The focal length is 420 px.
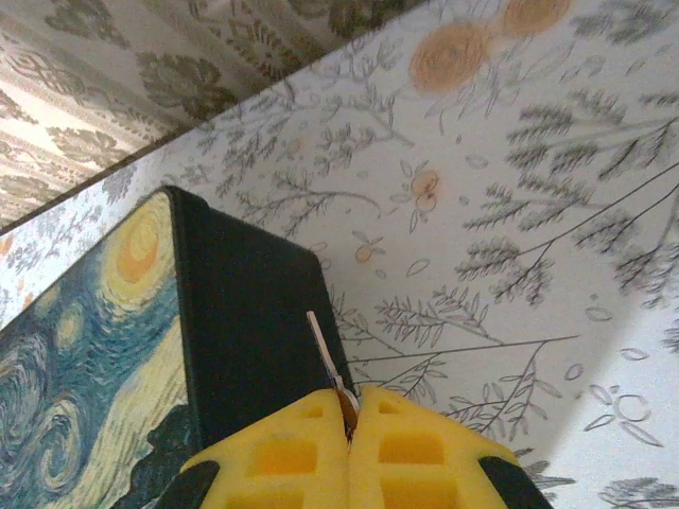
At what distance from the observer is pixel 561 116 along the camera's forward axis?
0.161 m

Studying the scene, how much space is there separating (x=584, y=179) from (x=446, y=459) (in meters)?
0.127

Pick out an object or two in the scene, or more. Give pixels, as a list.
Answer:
- thin silvery key [323, 344]

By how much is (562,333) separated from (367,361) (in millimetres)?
79

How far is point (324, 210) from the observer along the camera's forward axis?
22.0 centimetres

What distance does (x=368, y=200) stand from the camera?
0.670ft

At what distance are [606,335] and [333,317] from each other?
11.0 cm

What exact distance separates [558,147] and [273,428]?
0.147m

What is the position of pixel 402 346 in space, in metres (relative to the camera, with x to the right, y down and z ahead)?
(0.025, 0.039, 0.174)

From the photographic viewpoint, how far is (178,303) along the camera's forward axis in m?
0.127

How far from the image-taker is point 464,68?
0.193 m

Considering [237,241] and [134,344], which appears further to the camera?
[237,241]

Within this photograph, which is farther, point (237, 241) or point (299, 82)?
point (299, 82)

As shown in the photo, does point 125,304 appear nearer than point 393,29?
Yes

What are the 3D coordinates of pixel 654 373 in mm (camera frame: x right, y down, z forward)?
(95, 36, 125)

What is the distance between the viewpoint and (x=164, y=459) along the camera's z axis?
0.367 ft

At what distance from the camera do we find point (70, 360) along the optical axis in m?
0.158

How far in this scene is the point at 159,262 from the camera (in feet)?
0.457
